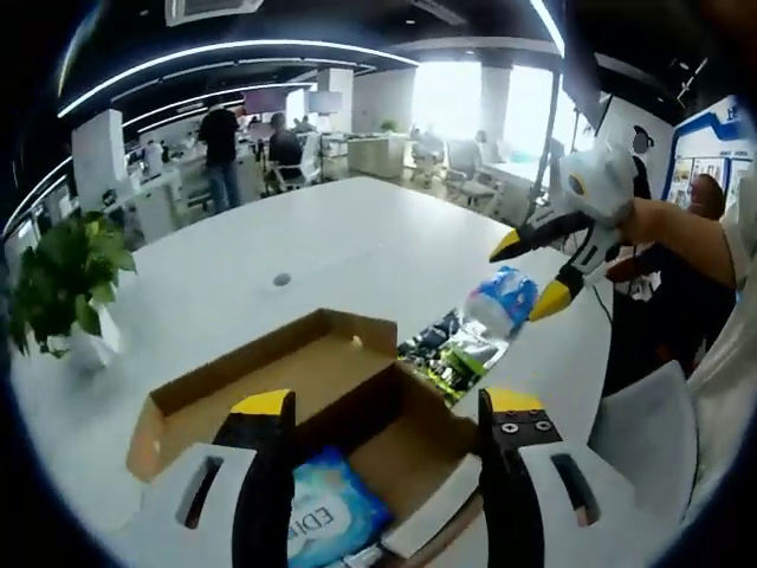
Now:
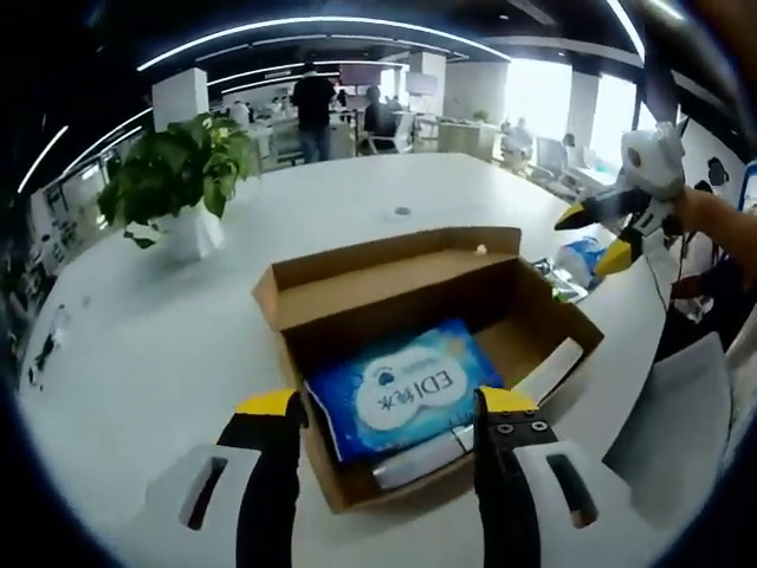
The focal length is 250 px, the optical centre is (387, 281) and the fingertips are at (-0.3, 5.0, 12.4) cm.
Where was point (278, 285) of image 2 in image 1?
[162, 412]
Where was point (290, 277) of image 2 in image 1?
[171, 402]
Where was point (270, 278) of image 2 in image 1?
[149, 412]
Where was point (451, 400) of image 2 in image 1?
[335, 534]
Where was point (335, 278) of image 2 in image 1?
[211, 398]
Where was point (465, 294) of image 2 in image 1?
[339, 415]
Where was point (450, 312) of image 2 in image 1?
[323, 440]
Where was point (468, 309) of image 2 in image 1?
[348, 424]
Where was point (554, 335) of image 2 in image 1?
[453, 447]
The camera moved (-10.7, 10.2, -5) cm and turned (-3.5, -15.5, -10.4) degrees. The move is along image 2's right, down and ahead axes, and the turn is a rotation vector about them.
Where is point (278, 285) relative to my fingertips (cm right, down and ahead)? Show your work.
Same point in image 1: (162, 412)
Lens distortion: too large to triangulate
Depth ~ 32.6 cm
Right of the camera ~ -15.2 cm
Down from the camera ~ 0.6 cm
From the fingertips = (right, down, depth) - fingertips = (-15.2, 0.6, 32.6) - (-0.3, 5.0, 12.4) = (-14.9, -4.4, 20.2) cm
Between the fingers? no
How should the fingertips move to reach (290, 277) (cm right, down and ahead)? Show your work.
Same point in image 1: (171, 402)
Lens distortion: too large to triangulate
Depth ~ 33.2 cm
Right of the camera ~ -13.6 cm
Down from the camera ~ -0.6 cm
From the fingertips = (right, down, depth) - fingertips = (-13.6, -0.6, 33.2) - (-0.3, 5.0, 12.4) = (-13.3, -5.6, 20.8) cm
Between the fingers? no
